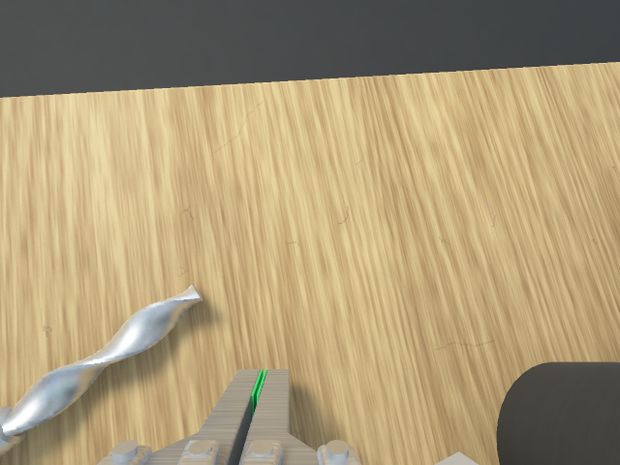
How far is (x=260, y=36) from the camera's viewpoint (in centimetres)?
93.4

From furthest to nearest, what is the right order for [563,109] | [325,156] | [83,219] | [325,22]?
[325,22], [563,109], [325,156], [83,219]

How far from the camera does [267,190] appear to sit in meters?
0.137

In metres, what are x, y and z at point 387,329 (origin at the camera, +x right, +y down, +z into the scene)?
(0.031, 0.038, 0.134)

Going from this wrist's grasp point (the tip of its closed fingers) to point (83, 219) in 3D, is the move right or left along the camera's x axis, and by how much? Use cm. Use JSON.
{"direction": "left", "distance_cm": 6.6}

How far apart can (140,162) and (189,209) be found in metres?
0.026

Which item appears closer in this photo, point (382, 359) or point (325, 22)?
point (382, 359)

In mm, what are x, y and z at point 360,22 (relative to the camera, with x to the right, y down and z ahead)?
(152, -625, 1010)

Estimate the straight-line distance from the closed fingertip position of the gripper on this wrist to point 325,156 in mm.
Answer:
97

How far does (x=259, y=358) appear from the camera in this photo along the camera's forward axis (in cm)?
12.3

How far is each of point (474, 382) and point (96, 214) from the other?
158 mm

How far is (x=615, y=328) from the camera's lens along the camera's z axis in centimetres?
15.4

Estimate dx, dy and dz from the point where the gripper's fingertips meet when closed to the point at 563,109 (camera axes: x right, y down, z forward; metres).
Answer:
(0.147, -0.121, 0.063)

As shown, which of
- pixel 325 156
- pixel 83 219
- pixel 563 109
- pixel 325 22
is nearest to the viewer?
pixel 83 219

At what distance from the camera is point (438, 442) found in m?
0.128

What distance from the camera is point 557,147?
17.0cm

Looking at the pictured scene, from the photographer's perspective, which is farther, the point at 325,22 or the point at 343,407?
the point at 325,22

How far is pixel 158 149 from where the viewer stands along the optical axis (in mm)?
132

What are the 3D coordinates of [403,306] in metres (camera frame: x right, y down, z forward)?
(0.038, 0.030, 0.137)

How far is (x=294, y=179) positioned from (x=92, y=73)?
0.933 m

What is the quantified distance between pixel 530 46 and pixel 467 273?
1339 mm

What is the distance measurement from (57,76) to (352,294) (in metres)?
0.993

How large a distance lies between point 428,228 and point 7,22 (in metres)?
1.134

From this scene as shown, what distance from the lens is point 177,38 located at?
88.5 centimetres

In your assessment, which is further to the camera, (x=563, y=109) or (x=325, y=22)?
(x=325, y=22)

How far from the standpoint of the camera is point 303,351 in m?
0.126
